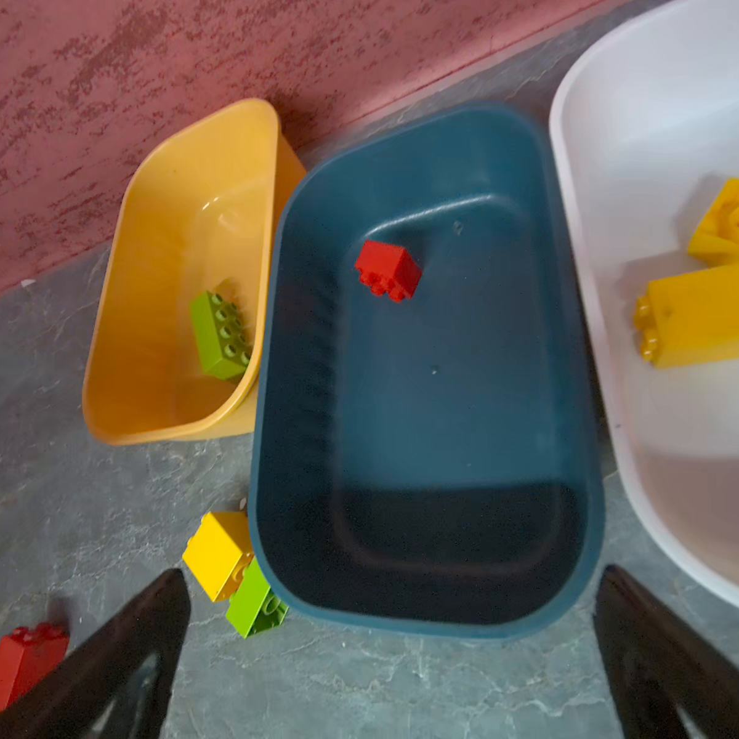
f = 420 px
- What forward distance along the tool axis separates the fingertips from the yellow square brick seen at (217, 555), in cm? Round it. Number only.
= 12
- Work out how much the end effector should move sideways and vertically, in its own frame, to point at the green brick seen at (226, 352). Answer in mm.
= 112 to the left, 45 down
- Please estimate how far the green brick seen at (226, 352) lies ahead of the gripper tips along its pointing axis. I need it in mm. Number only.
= 211
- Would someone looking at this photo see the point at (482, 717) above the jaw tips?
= no
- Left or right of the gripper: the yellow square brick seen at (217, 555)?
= left
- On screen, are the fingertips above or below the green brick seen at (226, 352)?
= below
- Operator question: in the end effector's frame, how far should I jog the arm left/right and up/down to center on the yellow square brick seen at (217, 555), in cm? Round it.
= 10 to the left, 13 down
